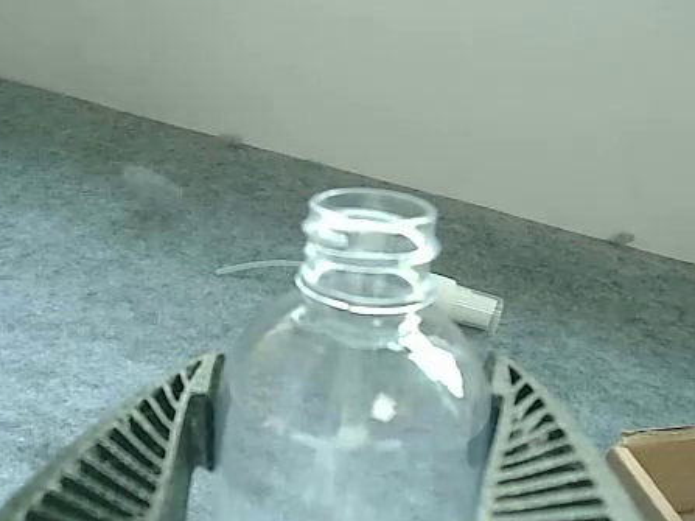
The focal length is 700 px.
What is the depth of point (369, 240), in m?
0.11
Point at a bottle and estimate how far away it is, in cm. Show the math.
Position in the image: (355, 403)
Edges: (218, 397), (490, 403)
Span in pixels = √((490 − 218)² + (403 − 397)²) = 272 px
Actual span ≈ 4.5 cm
Depth = focal length × actual span / span in pixels = 700 × 4.5 / 272 = 11.6 cm
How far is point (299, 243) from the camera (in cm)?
40.4
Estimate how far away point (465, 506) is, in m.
0.11
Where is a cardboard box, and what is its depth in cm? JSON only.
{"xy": [666, 468], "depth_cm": 24.6}
